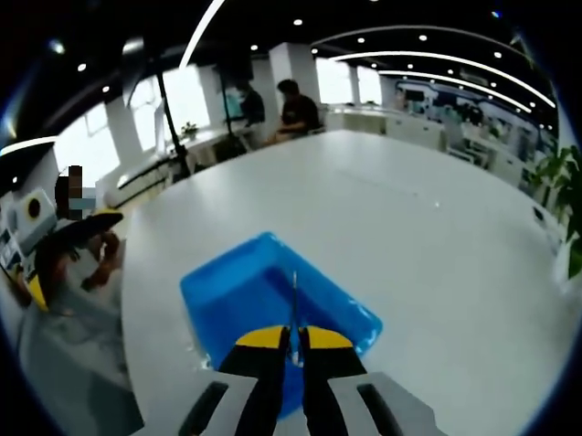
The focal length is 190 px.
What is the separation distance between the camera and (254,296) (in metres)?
0.21

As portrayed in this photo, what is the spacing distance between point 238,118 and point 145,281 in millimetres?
1814

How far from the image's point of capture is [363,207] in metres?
0.35

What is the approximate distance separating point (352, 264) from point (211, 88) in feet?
13.78

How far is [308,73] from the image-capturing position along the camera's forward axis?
2888mm

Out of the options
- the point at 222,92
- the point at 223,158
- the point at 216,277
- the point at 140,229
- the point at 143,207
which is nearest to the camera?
the point at 216,277

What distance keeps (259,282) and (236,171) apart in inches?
19.18

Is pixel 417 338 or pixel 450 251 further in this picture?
pixel 450 251

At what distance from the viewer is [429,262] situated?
21.4cm

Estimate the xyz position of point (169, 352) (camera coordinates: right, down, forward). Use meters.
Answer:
(-0.145, 0.154, 0.152)

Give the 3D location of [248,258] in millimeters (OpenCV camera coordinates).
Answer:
(-52, 48, 226)

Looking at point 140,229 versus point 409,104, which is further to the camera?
point 409,104

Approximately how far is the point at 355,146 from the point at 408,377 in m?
0.77

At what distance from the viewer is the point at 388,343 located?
0.14m

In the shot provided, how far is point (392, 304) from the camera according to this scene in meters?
0.18

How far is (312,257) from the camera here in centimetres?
26.0

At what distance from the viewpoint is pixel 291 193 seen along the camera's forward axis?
0.43 metres

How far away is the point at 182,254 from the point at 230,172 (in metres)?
0.40

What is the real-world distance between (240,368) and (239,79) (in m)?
1.88

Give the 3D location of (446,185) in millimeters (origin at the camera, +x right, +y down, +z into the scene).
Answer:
(421, -99, 396)

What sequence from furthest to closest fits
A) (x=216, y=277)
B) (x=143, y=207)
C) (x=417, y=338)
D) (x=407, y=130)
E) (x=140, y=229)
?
(x=407, y=130) → (x=143, y=207) → (x=140, y=229) → (x=216, y=277) → (x=417, y=338)

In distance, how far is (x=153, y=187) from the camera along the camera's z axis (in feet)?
10.53

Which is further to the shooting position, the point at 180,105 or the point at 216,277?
the point at 180,105
